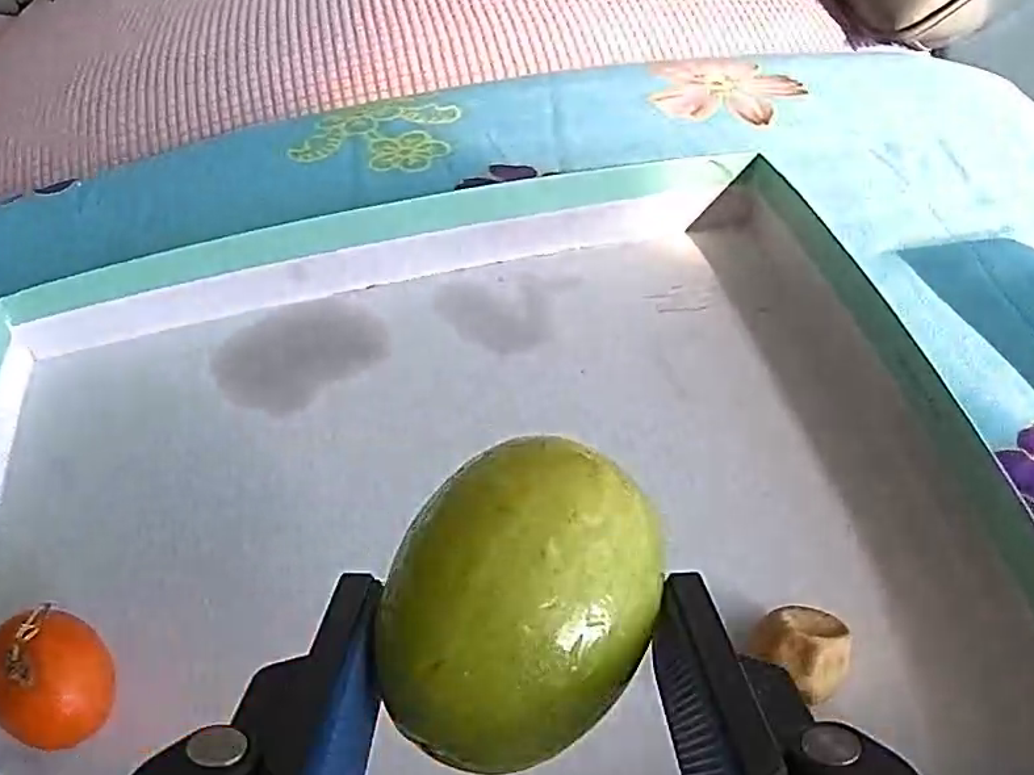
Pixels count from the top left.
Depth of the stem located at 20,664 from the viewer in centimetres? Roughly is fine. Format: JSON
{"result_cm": 16}

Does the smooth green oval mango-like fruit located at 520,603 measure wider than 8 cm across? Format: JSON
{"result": false}

